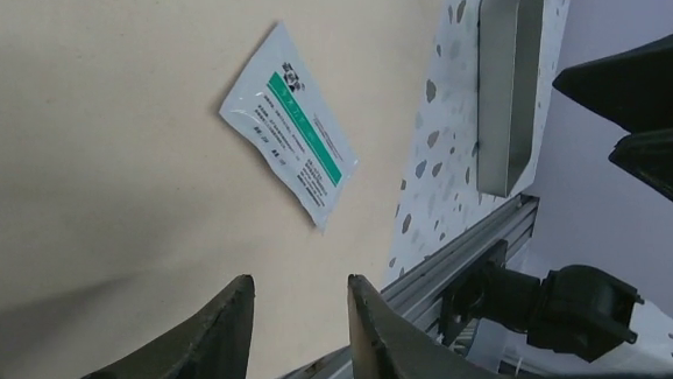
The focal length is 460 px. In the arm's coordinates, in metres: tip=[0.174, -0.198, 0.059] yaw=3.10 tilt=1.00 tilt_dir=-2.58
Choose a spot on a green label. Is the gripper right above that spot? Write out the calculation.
Green label: at (276, 85)
Going straight down, the gripper lands at: (202, 240)
Offset right in the picture ≈ 0.040 m
Offset up in the picture ≈ 0.057 m
Picture right, in the arm's axes = (cos(yaw), sin(yaw)) = (cos(3.10), sin(3.10)) = (-0.999, 0.042)
Picture up, in the arm's axes = (-sin(yaw), cos(yaw)) = (-0.042, -0.999)
Move = offset right × picture right + offset up × picture up = 0.040 × (-0.999, 0.042) + 0.057 × (-0.042, -0.999) = (-0.042, -0.055) m
New position = tip + move = (0.174, -0.198) + (-0.042, -0.055) = (0.132, -0.253) m
Distance to move = √((-0.042)² + (-0.055)²) = 0.069 m
Lined up (within 0.02 m)? 0.069 ≥ 0.02, so no
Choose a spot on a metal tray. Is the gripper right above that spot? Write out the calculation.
Metal tray: at (511, 6)
Going straight down, the gripper lands at: (202, 240)
Offset right in the picture ≈ 0.290 m
Offset up in the picture ≈ 0.102 m
Picture right, in the arm's axes = (cos(yaw), sin(yaw)) = (cos(3.10), sin(3.10)) = (-0.999, 0.042)
Picture up, in the arm's axes = (-sin(yaw), cos(yaw)) = (-0.042, -0.999)
Move = offset right × picture right + offset up × picture up = 0.290 × (-0.999, 0.042) + 0.102 × (-0.042, -0.999) = (-0.294, -0.090) m
New position = tip + move = (0.174, -0.198) + (-0.294, -0.090) = (-0.120, -0.288) m
Distance to move = √((-0.294)² + (-0.090)²) = 0.307 m
Lined up (within 0.02 m)? 0.307 ≥ 0.02, so no
